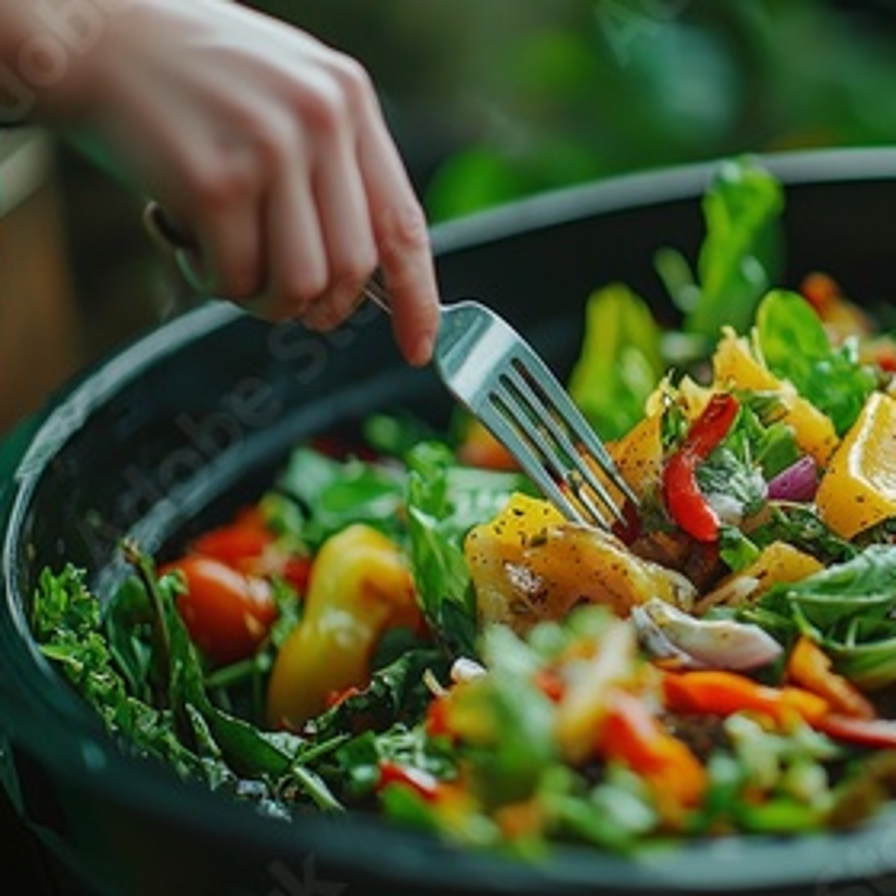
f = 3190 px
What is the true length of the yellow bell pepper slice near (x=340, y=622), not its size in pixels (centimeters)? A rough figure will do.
7 centimeters
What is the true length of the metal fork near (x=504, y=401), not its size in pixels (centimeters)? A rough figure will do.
17 centimeters
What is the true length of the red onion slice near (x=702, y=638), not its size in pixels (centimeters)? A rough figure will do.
4 centimeters
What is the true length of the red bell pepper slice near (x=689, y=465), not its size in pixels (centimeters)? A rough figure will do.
4 centimeters
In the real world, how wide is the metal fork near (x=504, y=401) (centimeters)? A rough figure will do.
3 centimeters
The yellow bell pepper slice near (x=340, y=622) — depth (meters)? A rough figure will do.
1.04 meters
